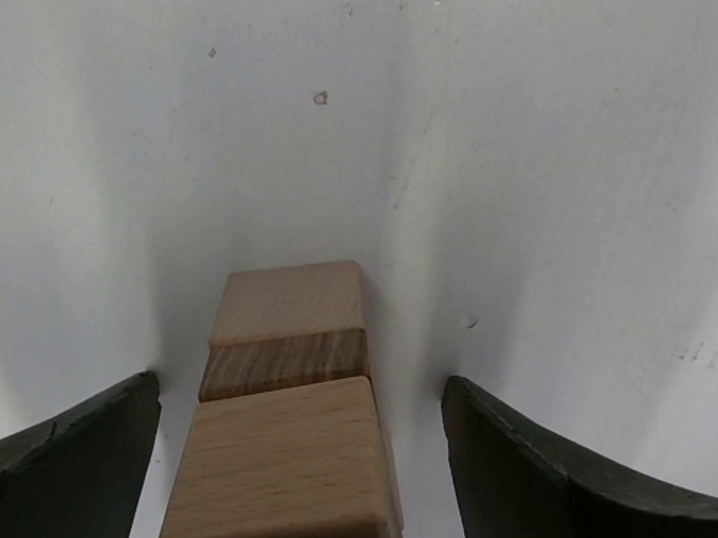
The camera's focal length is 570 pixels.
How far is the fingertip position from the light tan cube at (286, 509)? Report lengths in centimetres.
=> 7.6 cm
